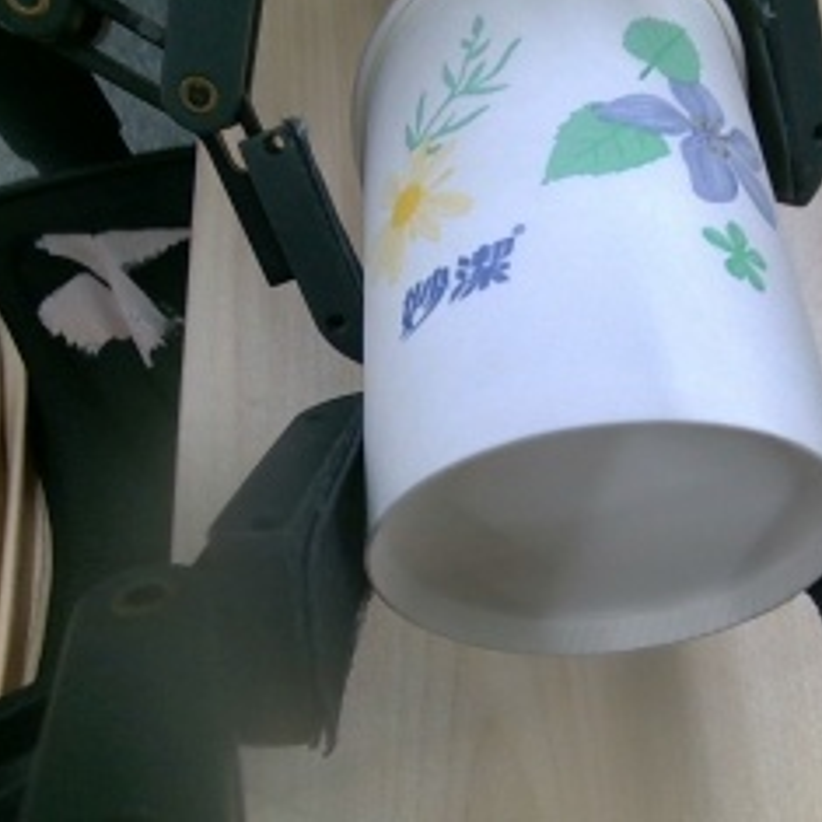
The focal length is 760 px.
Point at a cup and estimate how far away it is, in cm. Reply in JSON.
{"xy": [613, 498], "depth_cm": 6.7}
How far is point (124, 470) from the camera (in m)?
0.264
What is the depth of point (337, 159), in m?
0.196
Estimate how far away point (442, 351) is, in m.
0.065
